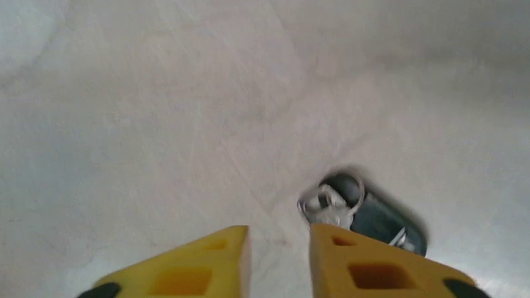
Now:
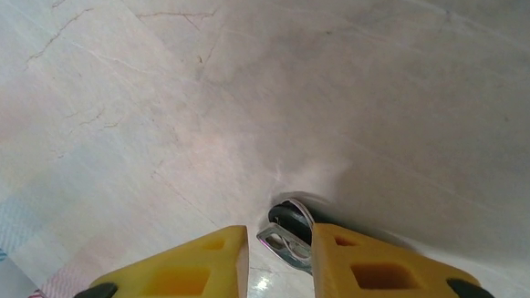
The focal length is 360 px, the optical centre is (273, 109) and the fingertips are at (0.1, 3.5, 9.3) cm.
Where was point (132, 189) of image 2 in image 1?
[182, 158]
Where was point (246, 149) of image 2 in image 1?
[320, 128]
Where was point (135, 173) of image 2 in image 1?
[196, 142]
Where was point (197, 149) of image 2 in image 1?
[275, 125]
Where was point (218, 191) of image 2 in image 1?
[274, 164]
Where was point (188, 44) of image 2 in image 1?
[313, 49]
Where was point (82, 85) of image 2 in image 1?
[195, 61]
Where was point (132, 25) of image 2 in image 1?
[274, 29]
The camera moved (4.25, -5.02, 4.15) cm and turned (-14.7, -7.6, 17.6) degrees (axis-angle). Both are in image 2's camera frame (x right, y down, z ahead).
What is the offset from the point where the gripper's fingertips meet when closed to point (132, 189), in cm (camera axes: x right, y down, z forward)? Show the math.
Same point in image 1: (182, 158)
Lens distortion: small
With the camera's turn undone = (182, 158) rotated by (14.7, 7.6, -17.6) degrees = (236, 84)
Shift in y = 84 − 189 = -105 px
Pixels from centre = 84 − 109 = -25 px
Depth = (focal length × move down − pixels from centre × move ahead) / shift = (360 × (-5.02) − (-25) × 4.15) / (-105) = (-1807.2 − (-103.75)) / (-105) = -1703.45 / (-105) = 16.2 cm
Right of the camera = (x − centre x) × depth / focal length = (132 − 273) × 16.2 / 360 = -6.3 cm
Down from the camera = (y − centre y) × depth / focal length = (189 − 109) × 16.2 / 360 = 3.6 cm
Offset = (right, down, depth) − fingertips = (-6.3, 3.6, 16.2) − (0.1, 3.5, 9.3) = (-6.4, 0.1, 6.9) cm
Is that point where the fingertips would close? no
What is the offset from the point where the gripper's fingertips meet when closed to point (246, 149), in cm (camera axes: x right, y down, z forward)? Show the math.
Same point in image 1: (320, 128)
Lens distortion: small
With the camera's turn undone = (320, 128) rotated by (14.7, 7.6, -17.6) degrees = (360, 11)
Shift in y = 11 − 149 = -138 px
Pixels from centre = 11 − 109 = -98 px
Depth = (focal length × move down − pixels from centre × move ahead) / shift = (360 × (-5.02) − (-98) × 4.15) / (-138) = (-1807.2 − (-406.7)) / (-138) = -1400.5 / (-138) = 10.1 cm
Right of the camera = (x − centre x) × depth / focal length = (246 − 273) × 10.1 / 360 = -0.8 cm
Down from the camera = (y − centre y) × depth / focal length = (149 − 109) × 10.1 / 360 = 1.1 cm
Offset = (right, down, depth) − fingertips = (-0.8, 1.1, 10.1) − (0.1, 3.5, 9.3) = (-0.9, -2.4, 0.8) cm
Is that point where the fingertips would close? no
